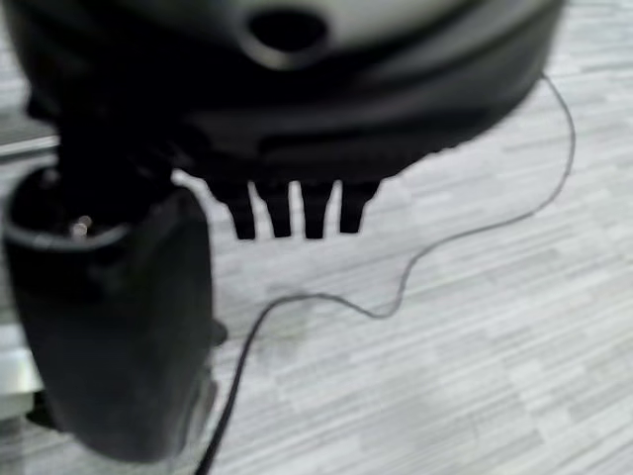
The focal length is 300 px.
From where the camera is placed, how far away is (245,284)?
0.627m

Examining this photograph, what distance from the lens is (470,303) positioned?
24.66 inches

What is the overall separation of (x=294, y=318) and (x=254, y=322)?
0.258 feet

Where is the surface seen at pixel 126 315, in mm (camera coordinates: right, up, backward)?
(-43, -15, -69)

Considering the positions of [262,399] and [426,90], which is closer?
[426,90]

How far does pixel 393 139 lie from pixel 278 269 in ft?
1.962

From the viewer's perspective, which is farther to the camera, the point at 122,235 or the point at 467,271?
the point at 467,271

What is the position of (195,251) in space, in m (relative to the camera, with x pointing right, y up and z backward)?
(-0.032, -0.001, -0.081)

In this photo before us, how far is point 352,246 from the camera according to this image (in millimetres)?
664

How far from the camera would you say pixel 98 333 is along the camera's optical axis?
0.223 ft

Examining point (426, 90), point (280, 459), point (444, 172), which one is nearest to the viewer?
point (426, 90)

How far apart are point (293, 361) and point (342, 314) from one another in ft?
0.433

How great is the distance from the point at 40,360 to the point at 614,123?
4.017 feet

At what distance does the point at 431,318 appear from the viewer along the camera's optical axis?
61.0 centimetres

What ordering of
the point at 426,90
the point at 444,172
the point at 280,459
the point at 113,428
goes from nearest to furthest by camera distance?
the point at 426,90
the point at 113,428
the point at 280,459
the point at 444,172

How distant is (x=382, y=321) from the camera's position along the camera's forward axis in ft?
1.981

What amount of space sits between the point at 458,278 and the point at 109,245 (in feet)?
2.248

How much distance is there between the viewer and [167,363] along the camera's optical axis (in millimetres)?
82

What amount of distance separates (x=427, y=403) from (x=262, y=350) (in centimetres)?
31.8

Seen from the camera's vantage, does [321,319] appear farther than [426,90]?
Yes

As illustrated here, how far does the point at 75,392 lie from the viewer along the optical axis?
95mm

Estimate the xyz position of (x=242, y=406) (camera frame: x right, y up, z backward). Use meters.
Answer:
(-0.129, -0.280, -0.541)

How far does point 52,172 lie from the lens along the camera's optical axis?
88 mm
